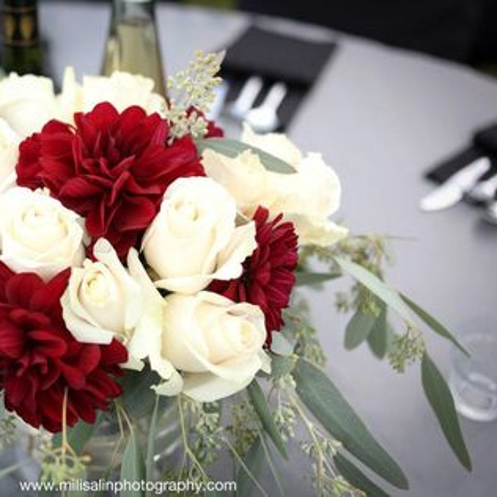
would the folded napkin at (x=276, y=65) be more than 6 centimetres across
Yes
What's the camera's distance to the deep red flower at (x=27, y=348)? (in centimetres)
66.9 centimetres
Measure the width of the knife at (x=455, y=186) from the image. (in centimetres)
2.4 centimetres
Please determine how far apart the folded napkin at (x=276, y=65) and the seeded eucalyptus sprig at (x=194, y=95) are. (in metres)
0.565 metres
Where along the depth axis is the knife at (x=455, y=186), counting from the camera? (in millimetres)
1154 millimetres
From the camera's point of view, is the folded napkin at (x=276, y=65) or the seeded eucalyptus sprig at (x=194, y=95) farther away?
The folded napkin
